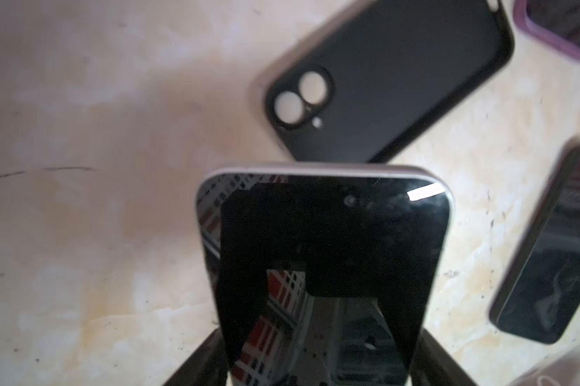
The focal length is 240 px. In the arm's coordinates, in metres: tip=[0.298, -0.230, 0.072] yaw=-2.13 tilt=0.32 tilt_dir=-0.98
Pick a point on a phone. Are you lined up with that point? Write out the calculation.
Phone: at (324, 262)
Going straight down, the gripper lands at: (317, 344)
Offset right in the picture ≈ 0.000 m
Offset up in the picture ≈ 0.040 m
Picture right, in the arm's axes = (cos(yaw), sin(yaw)) = (cos(-2.13), sin(-2.13)) = (-0.531, -0.848)
Picture up, in the arm's axes = (-sin(yaw), cos(yaw)) = (0.848, -0.531)
Move = offset right × picture right + offset up × picture up = 0.000 × (-0.531, -0.848) + 0.040 × (0.848, -0.531) = (0.034, -0.021) m
Goal = tip + move = (0.298, -0.230) + (0.034, -0.021) = (0.332, -0.251) m
Length of the move = √(0.034² + (-0.021)²) = 0.040 m
Lined up (within 0.02 m)? 0.040 ≥ 0.02, so no
